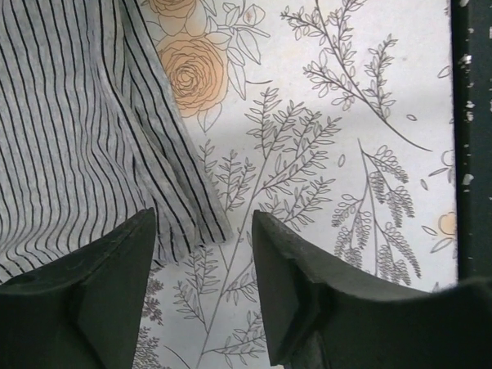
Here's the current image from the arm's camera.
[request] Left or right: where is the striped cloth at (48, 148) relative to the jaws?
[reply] The answer is left.
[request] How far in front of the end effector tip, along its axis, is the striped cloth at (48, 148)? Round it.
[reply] 2 inches along the approach axis.
